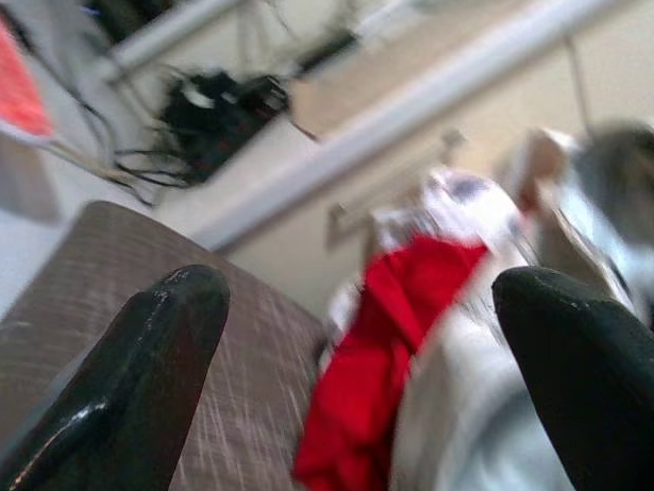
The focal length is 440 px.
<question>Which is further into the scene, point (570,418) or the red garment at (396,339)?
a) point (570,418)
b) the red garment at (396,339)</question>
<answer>b</answer>
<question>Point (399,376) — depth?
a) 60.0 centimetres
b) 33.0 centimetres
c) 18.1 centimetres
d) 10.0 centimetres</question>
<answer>b</answer>
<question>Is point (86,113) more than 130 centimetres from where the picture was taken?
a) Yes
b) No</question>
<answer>b</answer>
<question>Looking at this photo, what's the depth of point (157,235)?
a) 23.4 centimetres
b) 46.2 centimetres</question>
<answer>b</answer>
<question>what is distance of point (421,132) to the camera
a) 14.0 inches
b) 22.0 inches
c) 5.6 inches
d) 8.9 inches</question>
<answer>b</answer>
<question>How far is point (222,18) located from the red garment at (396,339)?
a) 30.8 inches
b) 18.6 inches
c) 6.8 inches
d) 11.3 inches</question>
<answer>a</answer>
